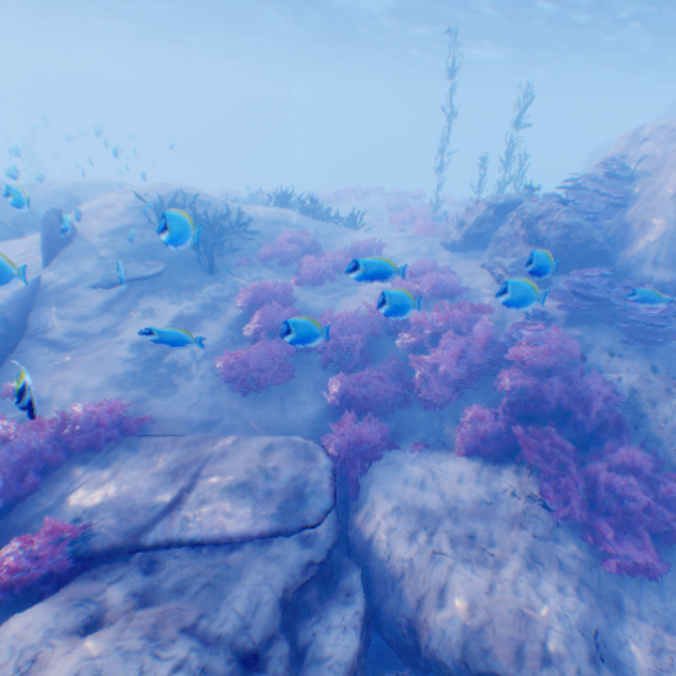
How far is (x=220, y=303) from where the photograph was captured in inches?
442

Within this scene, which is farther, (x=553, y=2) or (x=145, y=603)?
(x=553, y=2)

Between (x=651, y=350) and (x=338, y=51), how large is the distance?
140 ft

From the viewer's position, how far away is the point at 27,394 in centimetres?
463

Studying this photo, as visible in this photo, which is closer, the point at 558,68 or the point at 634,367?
the point at 634,367

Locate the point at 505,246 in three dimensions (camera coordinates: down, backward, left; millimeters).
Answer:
(-2650, -13558, -4924)

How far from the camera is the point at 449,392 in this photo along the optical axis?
9.48 meters

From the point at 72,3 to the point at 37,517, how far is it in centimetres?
4242

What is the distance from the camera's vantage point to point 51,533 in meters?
5.85

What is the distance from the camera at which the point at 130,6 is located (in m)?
34.7

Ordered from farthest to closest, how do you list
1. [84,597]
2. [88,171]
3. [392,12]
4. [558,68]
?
[88,171] → [558,68] → [392,12] → [84,597]

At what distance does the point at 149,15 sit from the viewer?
3674 centimetres

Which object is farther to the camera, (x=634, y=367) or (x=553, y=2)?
(x=553, y=2)

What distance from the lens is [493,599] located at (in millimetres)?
6254

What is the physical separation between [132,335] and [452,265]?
969cm

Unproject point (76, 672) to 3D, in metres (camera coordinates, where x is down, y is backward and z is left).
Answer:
(3.07, -4.32, 2.38)

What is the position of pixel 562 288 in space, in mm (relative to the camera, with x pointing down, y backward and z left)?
(-1137, -10820, -5307)

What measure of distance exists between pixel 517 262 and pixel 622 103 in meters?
58.6

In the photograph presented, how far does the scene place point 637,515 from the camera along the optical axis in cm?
722

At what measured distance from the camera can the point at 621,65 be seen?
3630cm

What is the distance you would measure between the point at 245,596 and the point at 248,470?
1.53m

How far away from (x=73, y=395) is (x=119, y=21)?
43.2 m

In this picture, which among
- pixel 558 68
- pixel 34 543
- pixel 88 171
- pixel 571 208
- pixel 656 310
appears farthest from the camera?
pixel 88 171
